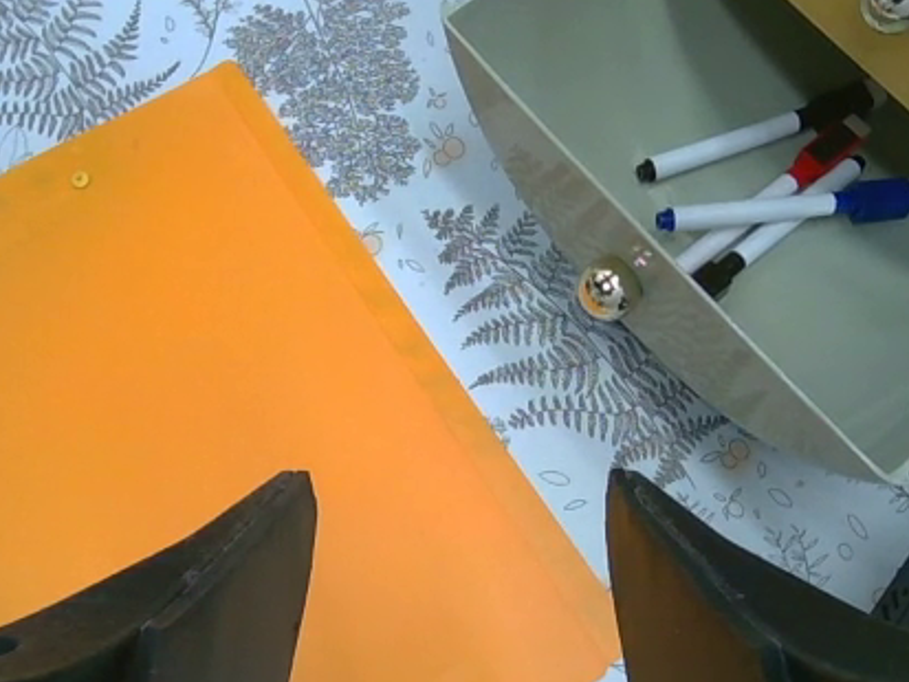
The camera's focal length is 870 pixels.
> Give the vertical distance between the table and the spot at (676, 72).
34mm
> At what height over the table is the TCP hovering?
196mm
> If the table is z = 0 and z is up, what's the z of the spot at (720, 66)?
31mm
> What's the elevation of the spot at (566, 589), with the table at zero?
0mm
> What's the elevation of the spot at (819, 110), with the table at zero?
29mm
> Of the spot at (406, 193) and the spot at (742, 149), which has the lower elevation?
the spot at (406, 193)
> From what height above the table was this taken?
345mm
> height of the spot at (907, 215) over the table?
33mm
